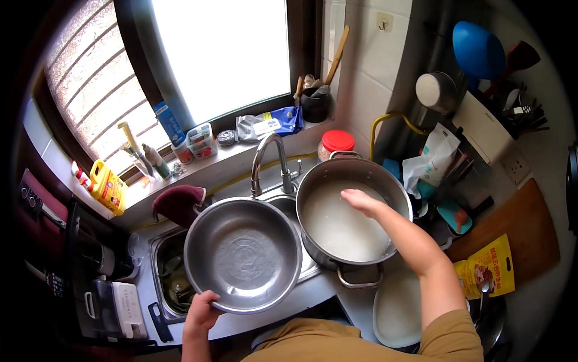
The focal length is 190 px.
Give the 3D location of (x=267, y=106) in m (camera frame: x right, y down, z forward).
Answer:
(-0.125, -0.325, 0.683)

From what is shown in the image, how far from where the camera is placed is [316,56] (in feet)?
1.893

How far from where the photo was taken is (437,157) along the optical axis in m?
0.439

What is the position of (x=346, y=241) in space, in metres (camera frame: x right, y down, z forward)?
(0.139, 0.156, 0.512)

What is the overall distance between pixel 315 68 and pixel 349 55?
7.06 inches

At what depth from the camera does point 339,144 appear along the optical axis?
0.602 meters

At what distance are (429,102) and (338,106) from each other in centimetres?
37.8

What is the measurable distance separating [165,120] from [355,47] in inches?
25.65

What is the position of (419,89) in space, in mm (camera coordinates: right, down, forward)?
(299, -245, 340)

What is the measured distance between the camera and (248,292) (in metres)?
0.403

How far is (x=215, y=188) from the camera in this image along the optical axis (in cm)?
68.1

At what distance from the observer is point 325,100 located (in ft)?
2.120

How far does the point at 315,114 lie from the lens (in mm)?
705

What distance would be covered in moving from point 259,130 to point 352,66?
0.411m

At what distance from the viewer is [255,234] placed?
49.5 cm

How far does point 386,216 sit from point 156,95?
0.759m

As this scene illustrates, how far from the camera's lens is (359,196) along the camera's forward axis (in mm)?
453
